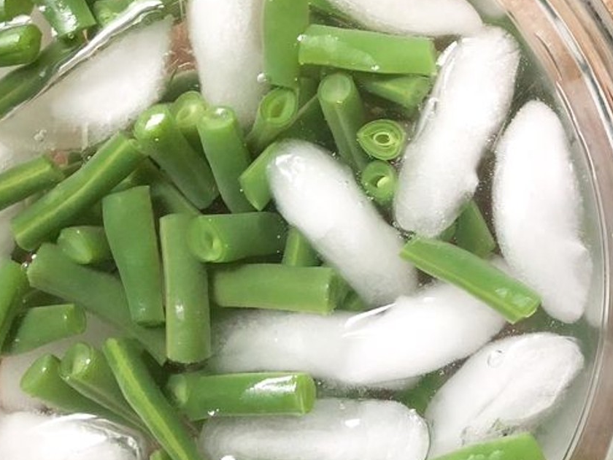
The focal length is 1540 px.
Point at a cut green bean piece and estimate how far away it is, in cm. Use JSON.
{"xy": [242, 394], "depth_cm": 34.0}
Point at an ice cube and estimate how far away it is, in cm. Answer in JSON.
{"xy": [361, 339], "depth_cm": 34.9}
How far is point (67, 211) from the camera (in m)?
0.34
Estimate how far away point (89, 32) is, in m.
0.36
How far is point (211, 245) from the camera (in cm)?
34.0
